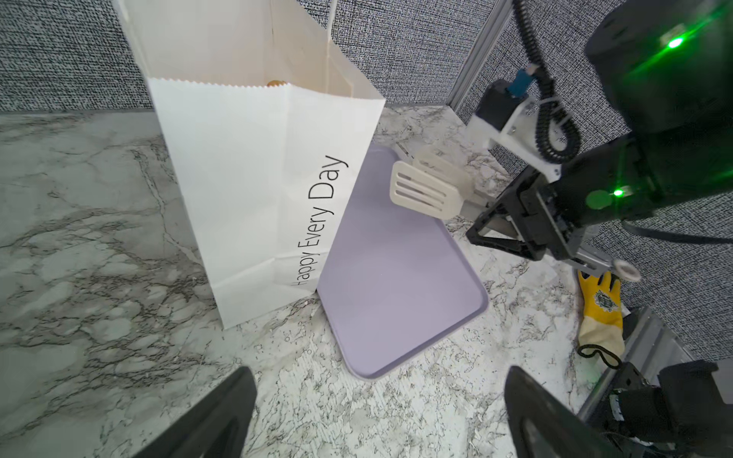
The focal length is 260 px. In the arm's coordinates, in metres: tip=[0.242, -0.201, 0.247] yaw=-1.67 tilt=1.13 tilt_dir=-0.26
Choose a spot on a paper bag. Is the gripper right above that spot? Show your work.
Paper bag: at (268, 148)
Spot straight below the gripper: (303, 420)
Error right in the image ~ -0.063 m
Error up in the image ~ 0.108 m
Image right, in the arm's axes = (cos(yaw), sin(yaw)) = (cos(-1.67), sin(-1.67)) = (-0.099, -0.995)
Image up, in the arm's axes = (-sin(yaw), cos(yaw)) = (0.995, -0.099)
Move = error right * image right + error up * image up = -0.063 * (-0.099, -0.995) + 0.108 * (0.995, -0.099) = (0.114, 0.052) m
New position = tip + move = (0.242, -0.201) + (0.114, 0.052) = (0.356, -0.149) m
Length of the move = sqrt(0.114**2 + 0.052**2) = 0.125 m
Lined up (within 0.02 m)? 0.125 >= 0.02, so no
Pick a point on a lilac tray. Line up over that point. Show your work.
Lilac tray: at (401, 288)
Spot straight below the gripper: (303, 420)
Error right in the image ~ 0.122 m
Error up in the image ~ 0.161 m
Image right, in the arm's axes = (cos(yaw), sin(yaw)) = (cos(-1.67), sin(-1.67)) = (-0.099, -0.995)
Image up, in the arm's axes = (-sin(yaw), cos(yaw)) = (0.995, -0.099)
Move = error right * image right + error up * image up = 0.122 * (-0.099, -0.995) + 0.161 * (0.995, -0.099) = (0.148, -0.137) m
New position = tip + move = (0.242, -0.201) + (0.148, -0.137) = (0.390, -0.338) m
Length of the move = sqrt(0.148**2 + (-0.137)**2) = 0.202 m
Lined up before moving (within 0.02 m)? 0.202 >= 0.02, so no
